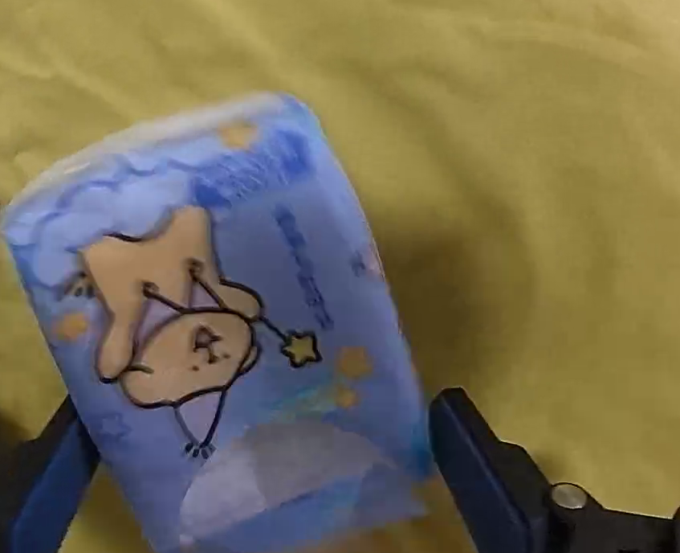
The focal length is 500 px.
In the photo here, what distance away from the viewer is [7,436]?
14.1 centimetres

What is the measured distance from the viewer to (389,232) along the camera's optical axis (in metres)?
0.121

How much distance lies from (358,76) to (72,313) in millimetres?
84

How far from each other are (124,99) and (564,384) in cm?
14.3

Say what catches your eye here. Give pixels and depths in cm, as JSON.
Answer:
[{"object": "blue tissue pack", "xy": [222, 360], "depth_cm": 9.3}]

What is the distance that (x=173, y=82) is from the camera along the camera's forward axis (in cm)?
11.4

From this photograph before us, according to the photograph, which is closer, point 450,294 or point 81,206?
point 81,206

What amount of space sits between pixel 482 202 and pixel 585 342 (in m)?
0.050

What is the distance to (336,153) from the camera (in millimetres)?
117

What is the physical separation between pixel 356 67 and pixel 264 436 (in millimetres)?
87

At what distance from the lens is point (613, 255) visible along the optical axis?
0.391ft

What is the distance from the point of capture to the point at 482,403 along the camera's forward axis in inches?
5.11

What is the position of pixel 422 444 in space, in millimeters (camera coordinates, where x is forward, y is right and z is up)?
(106, 19, -37)

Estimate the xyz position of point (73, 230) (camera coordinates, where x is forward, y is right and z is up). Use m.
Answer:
(0.083, -0.049, 0.009)

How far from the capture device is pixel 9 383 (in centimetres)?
13.6

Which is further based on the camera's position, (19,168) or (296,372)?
(19,168)

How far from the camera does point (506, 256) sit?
4.74 inches
